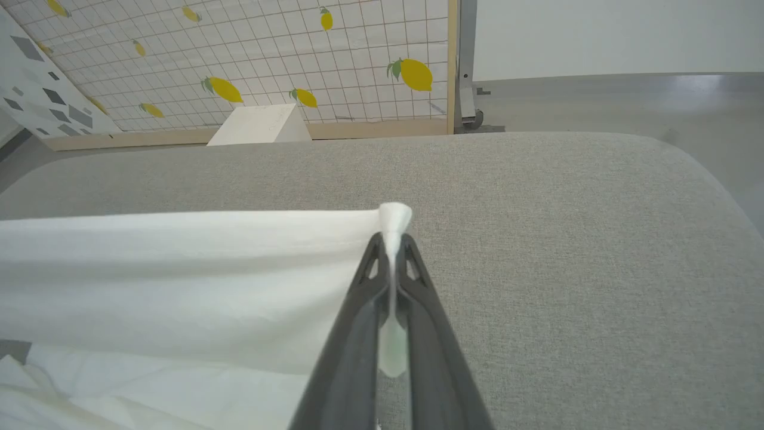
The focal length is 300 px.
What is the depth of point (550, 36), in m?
0.795
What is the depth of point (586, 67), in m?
0.846
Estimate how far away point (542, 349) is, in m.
0.203
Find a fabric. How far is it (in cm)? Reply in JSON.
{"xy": [590, 242], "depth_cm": 24.8}
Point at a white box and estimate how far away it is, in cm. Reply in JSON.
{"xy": [258, 124], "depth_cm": 87.6}
